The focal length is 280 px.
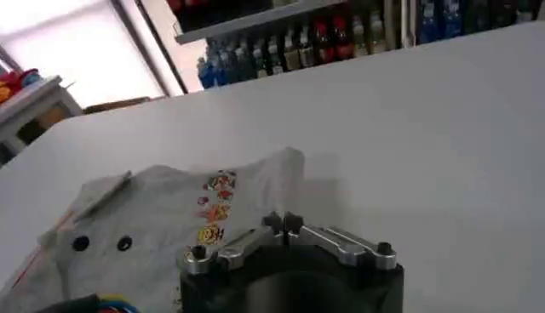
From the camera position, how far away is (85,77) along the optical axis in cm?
229.1

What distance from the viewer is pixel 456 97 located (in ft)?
1.033

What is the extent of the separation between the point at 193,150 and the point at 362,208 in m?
0.244

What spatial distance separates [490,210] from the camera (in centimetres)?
21.1

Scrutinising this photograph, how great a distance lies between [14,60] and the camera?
7.548 ft

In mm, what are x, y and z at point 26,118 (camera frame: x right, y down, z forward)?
(-862, -149, 965)

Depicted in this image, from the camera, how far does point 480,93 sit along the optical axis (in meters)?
0.309

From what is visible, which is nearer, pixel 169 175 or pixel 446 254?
pixel 446 254

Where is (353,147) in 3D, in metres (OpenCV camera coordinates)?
(0.084, -0.015, 0.303)

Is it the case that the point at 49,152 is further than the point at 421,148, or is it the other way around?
the point at 49,152

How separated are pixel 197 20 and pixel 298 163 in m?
1.153

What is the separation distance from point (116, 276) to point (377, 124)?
12.15 inches

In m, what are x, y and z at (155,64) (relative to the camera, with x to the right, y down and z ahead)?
(-0.880, -0.713, 2.049)

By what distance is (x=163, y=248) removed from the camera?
0.882 feet

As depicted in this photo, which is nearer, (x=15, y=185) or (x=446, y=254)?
(x=446, y=254)

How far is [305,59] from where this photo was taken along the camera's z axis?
1.213 meters

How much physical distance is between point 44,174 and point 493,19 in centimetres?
141.0

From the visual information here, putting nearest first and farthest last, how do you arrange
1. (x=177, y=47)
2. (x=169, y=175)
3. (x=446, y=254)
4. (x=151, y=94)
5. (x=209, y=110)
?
1. (x=446, y=254)
2. (x=169, y=175)
3. (x=209, y=110)
4. (x=177, y=47)
5. (x=151, y=94)

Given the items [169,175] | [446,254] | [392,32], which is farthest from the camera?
[392,32]

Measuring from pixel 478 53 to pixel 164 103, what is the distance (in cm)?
51.3

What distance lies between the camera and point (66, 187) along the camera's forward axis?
1.354 ft

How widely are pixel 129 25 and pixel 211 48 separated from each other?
32.33 inches

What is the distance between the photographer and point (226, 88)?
20.25 inches
